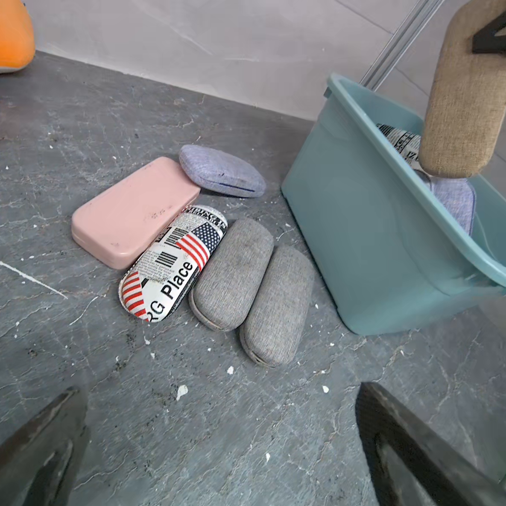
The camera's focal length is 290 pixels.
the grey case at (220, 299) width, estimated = 6.0 centimetres
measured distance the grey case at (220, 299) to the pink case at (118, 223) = 12.6 centimetres
